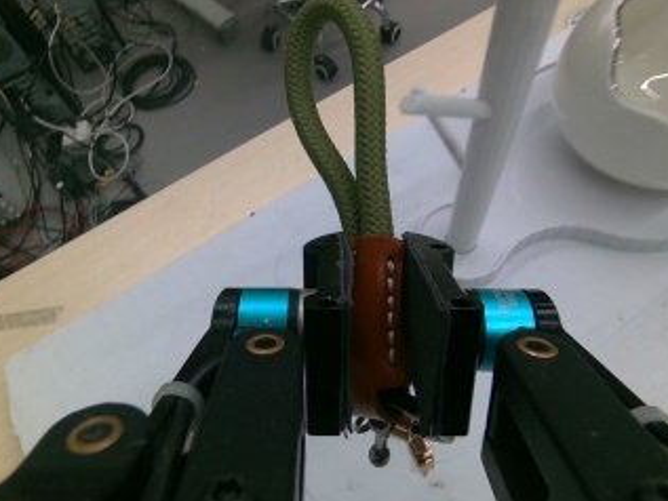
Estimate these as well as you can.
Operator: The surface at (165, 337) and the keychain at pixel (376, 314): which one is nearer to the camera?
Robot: the keychain at pixel (376, 314)
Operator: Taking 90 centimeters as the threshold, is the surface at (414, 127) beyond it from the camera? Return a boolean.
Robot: false
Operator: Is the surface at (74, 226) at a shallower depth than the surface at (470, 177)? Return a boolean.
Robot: false
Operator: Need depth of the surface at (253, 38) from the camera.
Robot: about 142.2 centimeters
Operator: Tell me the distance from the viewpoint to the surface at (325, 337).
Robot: about 7.9 centimeters
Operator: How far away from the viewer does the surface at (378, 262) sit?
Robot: about 10.0 centimeters
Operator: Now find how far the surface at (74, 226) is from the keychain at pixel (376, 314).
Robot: about 123.3 centimeters
